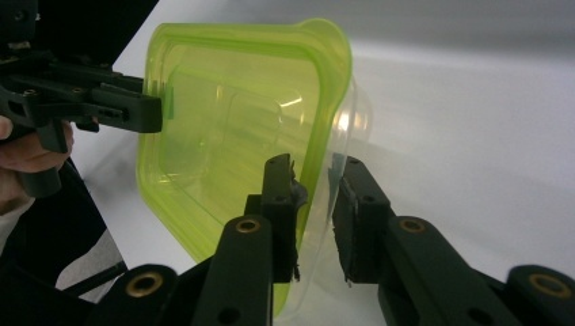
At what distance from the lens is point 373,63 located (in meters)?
0.186

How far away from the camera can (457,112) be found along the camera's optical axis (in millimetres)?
146

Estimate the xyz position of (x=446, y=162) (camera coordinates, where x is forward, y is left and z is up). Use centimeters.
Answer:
(14.0, -7.6, 0.0)

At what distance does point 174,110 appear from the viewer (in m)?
0.196

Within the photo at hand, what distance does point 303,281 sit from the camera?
153mm

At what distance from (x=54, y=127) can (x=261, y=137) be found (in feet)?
0.430

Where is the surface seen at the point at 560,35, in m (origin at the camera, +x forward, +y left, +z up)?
(0.135, -0.126, 0.058)

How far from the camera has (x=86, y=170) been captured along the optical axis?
35.7 cm

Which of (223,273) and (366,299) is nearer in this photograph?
(223,273)

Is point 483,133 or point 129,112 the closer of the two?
point 483,133

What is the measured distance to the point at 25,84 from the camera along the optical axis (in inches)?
6.80

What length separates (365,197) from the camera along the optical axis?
0.077 metres

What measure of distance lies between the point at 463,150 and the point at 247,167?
114 mm

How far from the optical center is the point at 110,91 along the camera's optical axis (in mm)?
178

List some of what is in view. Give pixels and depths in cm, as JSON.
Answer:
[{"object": "lid", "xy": [224, 122], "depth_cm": 18.1}]

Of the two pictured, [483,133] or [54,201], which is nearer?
[483,133]

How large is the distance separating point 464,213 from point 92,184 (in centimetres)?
36.1

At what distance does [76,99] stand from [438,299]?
206mm
